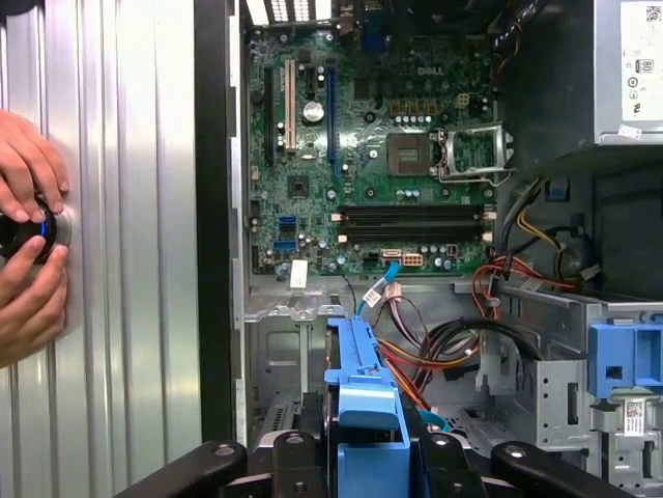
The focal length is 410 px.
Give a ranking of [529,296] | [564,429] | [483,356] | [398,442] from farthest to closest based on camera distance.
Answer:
[483,356] → [529,296] → [564,429] → [398,442]

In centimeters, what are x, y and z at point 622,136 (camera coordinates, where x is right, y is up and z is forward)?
(19.2, 7.8, 26.8)

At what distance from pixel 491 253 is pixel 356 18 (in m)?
0.258

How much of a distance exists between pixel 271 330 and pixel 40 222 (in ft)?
0.809

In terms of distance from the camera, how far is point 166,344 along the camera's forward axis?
0.424 meters

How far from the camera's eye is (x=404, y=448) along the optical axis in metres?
0.111

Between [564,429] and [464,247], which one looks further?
[464,247]

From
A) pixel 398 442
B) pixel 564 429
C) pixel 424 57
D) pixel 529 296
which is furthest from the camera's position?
pixel 424 57

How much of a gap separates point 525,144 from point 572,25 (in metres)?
0.097

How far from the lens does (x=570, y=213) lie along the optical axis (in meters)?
0.420

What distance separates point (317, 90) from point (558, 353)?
313 mm

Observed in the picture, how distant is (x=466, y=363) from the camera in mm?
421

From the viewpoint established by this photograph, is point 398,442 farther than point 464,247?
No

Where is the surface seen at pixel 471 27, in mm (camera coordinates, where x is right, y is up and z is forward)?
(119, 192, 344)

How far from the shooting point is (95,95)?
0.415 metres

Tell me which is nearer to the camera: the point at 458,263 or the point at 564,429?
the point at 564,429

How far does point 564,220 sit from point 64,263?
51.2 cm

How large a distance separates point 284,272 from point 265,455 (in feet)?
0.986

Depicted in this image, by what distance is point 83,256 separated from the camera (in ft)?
1.378

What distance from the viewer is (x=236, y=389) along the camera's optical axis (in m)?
0.260

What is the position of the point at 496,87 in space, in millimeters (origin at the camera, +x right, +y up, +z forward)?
(165, 166, 406)

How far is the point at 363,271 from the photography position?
0.410 meters

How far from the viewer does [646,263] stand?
34.7 cm
